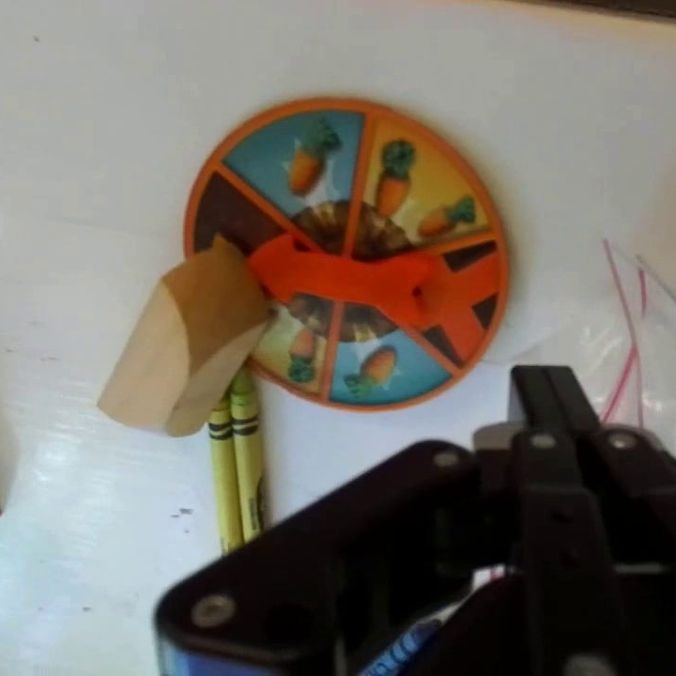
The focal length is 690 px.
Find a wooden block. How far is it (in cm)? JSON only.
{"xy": [184, 342], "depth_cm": 18.9}
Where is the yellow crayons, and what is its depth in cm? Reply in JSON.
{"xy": [228, 469], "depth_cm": 23.6}
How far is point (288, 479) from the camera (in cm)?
24.4
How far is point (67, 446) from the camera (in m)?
0.252
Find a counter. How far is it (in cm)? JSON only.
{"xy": [42, 121], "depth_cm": 19.5}
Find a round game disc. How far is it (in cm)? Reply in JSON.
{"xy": [333, 221], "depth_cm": 19.4}
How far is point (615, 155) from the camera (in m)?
0.178
